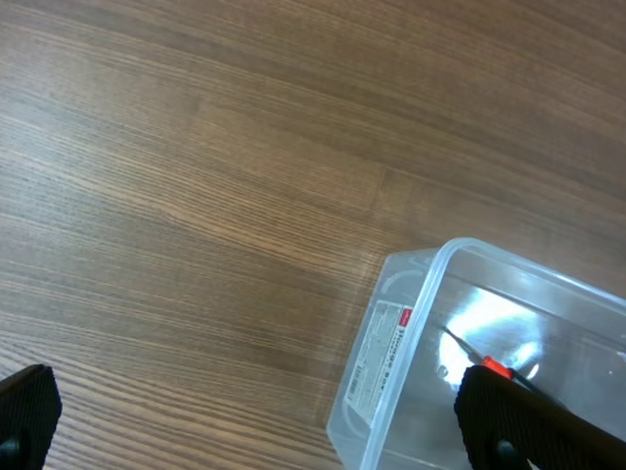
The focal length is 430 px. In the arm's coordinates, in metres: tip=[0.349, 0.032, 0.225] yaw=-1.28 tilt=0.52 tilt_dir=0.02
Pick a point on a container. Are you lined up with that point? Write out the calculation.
Container: at (583, 341)
Where the gripper would land: (212, 291)
Offset right in the picture ≈ 0.336 m
Offset up in the picture ≈ -0.046 m
Picture right, in the arm's axes = (cos(yaw), sin(yaw)) = (cos(-1.28), sin(-1.28)) = (0.287, -0.958)
Picture up, in the arm's axes = (-sin(yaw), cos(yaw)) = (0.958, 0.287)
Move = offset right × picture right + offset up × picture up = 0.336 × (0.287, -0.958) + (-0.046) × (0.958, 0.287) = (0.052, -0.335) m
Goal = tip + move = (0.349, 0.032) + (0.052, -0.335) = (0.401, -0.303) m
Distance to move = √(0.052² + (-0.335)²) = 0.339 m
Lined up (within 0.02 m)? 0.339 ≥ 0.02, so no
